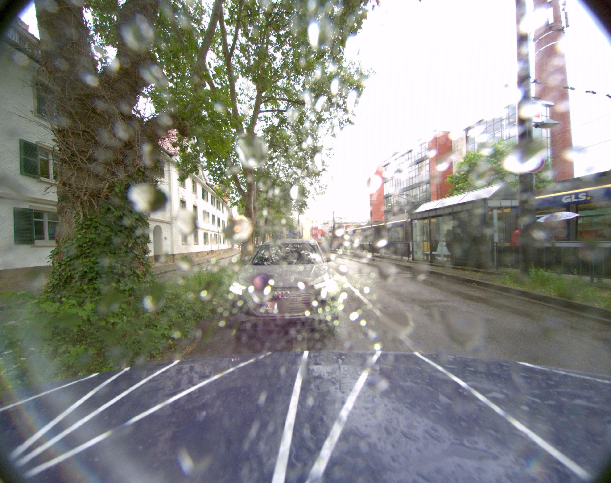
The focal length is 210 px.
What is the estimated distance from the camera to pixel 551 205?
7873mm

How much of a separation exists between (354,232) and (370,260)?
11927 mm

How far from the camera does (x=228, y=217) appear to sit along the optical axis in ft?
156

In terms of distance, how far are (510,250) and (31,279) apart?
19.9 meters

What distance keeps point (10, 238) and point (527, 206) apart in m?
20.9

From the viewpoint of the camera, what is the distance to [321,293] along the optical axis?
127 inches

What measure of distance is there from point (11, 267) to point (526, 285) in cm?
1804

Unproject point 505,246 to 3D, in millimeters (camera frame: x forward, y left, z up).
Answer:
(7738, -7171, -75)

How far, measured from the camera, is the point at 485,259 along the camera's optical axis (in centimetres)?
770

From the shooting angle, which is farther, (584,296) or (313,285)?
(584,296)

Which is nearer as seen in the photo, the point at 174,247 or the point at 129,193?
the point at 129,193

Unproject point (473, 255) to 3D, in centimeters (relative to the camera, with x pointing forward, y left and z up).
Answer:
(821, -637, -45)

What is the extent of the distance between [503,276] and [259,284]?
8202 millimetres

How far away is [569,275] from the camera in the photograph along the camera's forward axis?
5573 mm

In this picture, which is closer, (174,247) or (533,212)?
(533,212)

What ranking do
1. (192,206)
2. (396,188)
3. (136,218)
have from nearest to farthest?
(136,218)
(192,206)
(396,188)

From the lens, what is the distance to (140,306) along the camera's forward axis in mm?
3202

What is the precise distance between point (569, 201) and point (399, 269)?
6498mm

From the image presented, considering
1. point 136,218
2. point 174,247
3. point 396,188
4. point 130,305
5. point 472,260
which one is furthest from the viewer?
point 396,188

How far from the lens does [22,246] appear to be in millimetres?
8967

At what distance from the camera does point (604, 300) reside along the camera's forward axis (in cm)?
446

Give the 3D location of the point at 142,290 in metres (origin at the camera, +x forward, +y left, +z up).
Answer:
(3.33, 2.55, -0.73)

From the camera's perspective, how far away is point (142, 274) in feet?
11.6
